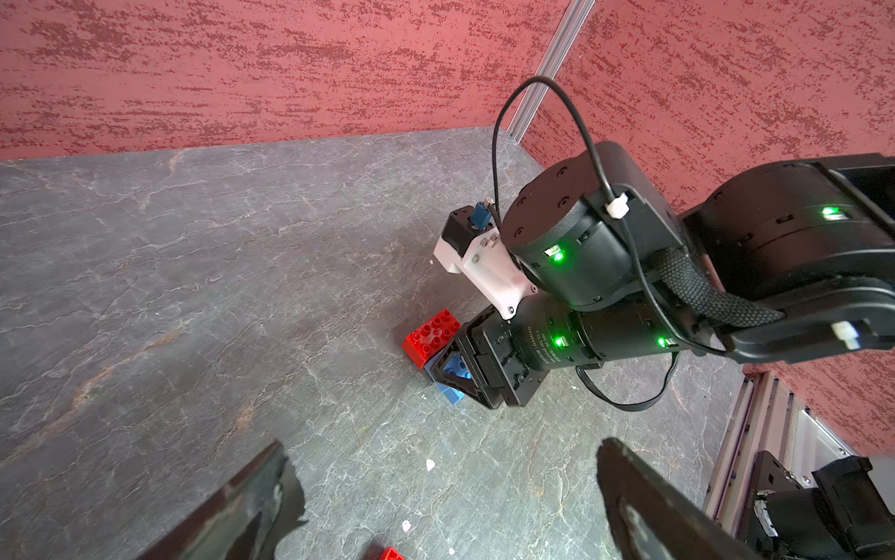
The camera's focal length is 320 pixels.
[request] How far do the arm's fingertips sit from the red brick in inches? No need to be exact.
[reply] 10 inches
